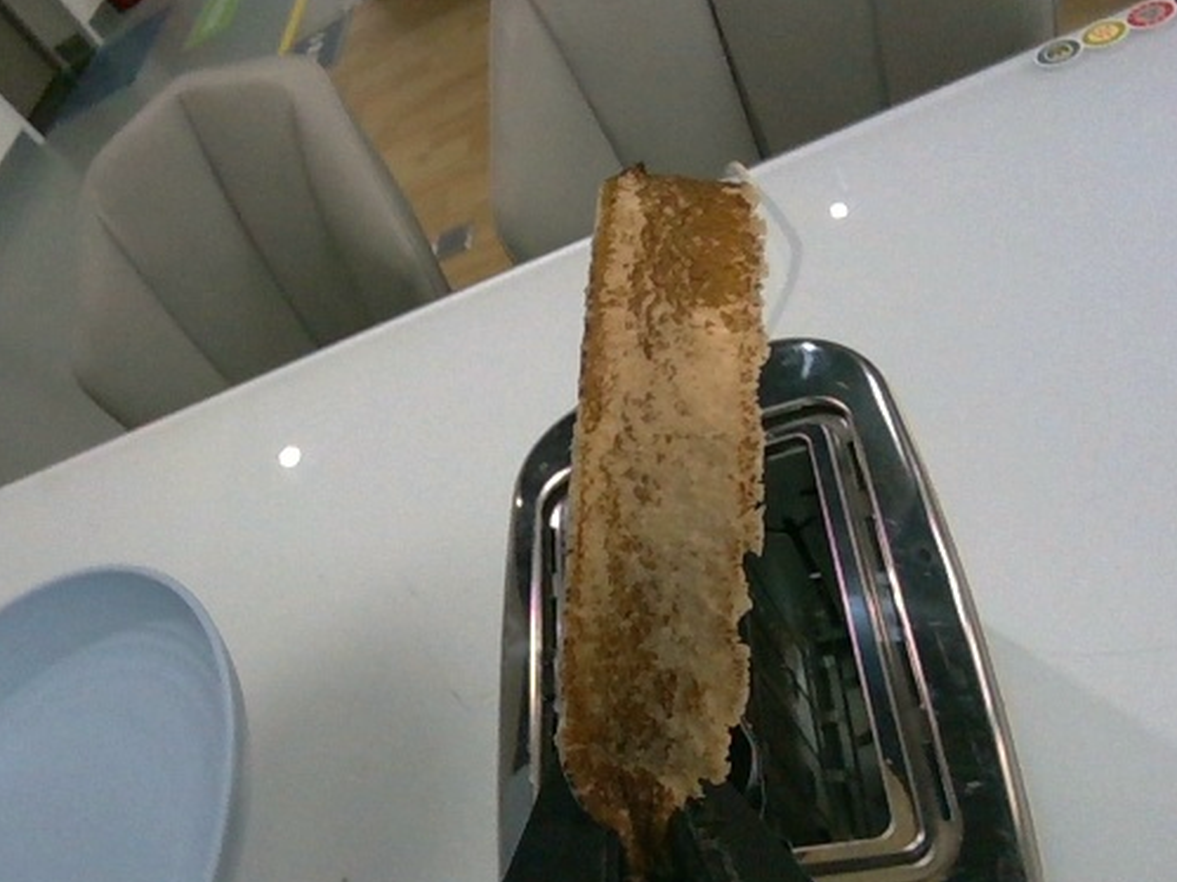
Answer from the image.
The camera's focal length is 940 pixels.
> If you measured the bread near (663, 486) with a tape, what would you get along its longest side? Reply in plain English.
It measures roughly 69 millimeters.
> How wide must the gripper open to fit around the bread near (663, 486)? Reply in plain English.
Somewhere near 18 millimeters.
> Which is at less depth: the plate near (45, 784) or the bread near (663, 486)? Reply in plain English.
The bread is closest.
